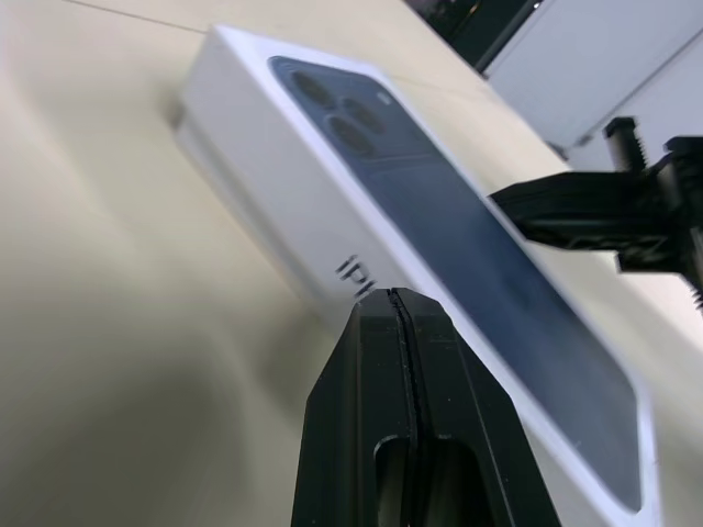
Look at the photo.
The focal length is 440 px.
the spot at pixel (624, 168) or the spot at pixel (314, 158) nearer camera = the spot at pixel (314, 158)
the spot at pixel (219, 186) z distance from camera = 140mm
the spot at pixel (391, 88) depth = 194mm
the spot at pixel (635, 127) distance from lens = 184mm
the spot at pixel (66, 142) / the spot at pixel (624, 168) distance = 212mm
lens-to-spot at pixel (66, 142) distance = 122mm
